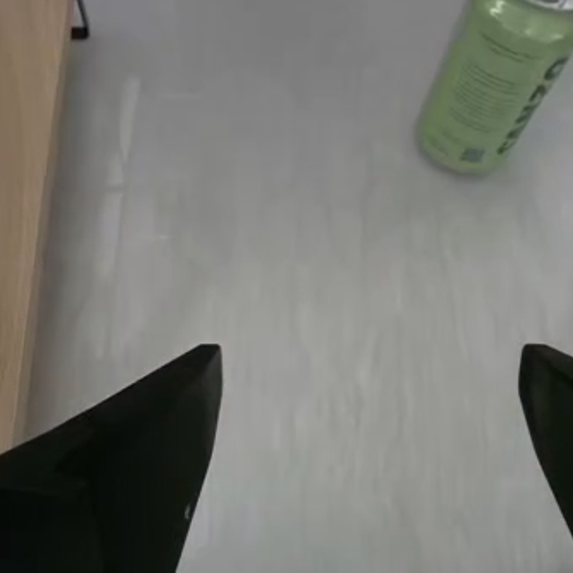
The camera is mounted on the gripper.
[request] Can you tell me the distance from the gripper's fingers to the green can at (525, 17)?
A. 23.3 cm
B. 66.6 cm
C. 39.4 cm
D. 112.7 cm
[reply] A
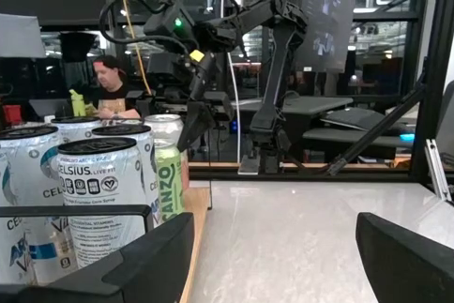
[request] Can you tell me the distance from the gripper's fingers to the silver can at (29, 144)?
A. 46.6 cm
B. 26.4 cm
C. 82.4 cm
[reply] B
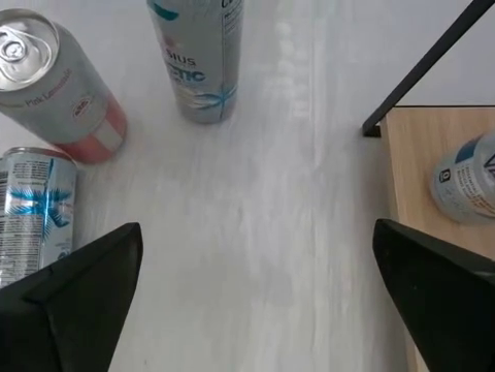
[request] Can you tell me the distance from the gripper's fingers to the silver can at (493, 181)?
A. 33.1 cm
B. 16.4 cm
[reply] B
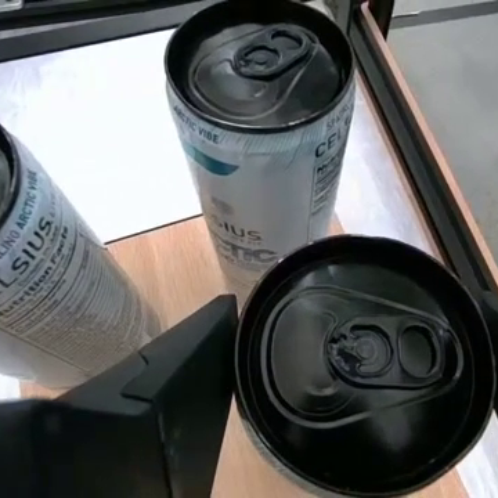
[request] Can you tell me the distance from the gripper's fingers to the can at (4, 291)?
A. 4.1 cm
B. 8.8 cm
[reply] B
